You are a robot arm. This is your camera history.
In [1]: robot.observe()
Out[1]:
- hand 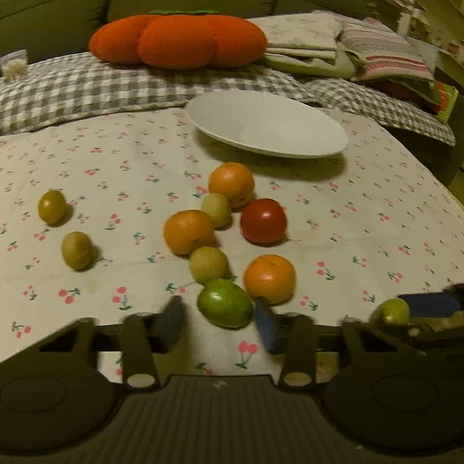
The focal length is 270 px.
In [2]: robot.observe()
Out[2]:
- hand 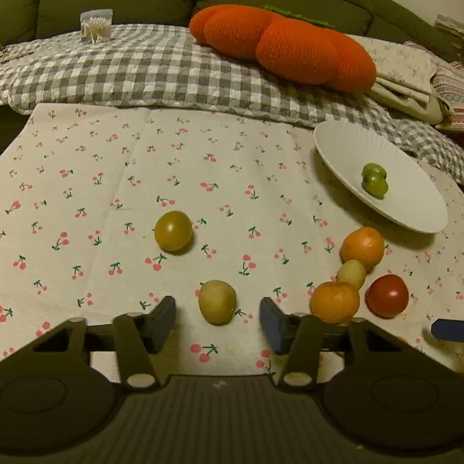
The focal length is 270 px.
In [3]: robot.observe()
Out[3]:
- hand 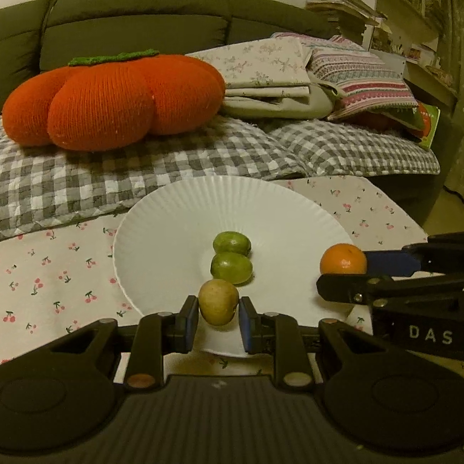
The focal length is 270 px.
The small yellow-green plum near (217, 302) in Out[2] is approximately 1.0 inches in width.
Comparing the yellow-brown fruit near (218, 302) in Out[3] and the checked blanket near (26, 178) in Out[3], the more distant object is the checked blanket.
